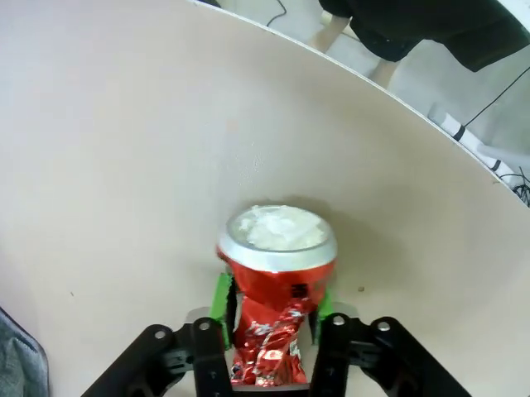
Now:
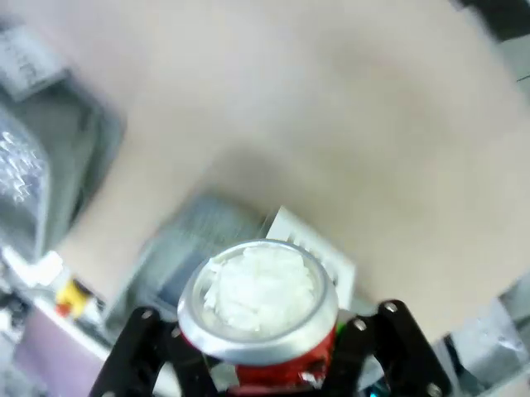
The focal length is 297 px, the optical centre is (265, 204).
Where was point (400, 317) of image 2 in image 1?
on the gripper
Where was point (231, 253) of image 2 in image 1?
moved
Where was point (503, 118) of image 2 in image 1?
[506, 262]
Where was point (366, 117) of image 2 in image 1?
hidden
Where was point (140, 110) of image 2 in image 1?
[46, 330]
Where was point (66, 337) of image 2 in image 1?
out of view
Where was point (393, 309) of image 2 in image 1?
on the gripper
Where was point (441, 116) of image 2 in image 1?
[404, 304]
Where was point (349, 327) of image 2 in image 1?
on the gripper
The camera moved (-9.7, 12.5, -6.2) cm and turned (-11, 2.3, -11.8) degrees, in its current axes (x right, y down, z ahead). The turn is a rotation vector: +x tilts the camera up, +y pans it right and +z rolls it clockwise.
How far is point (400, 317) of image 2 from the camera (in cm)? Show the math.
In image 1: it moves with the camera, so can't triangulate
Estimated depth: about 10.1 cm
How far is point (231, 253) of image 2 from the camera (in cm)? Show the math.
In image 1: it moved, so can't triangulate
Estimated depth: about 11.0 cm
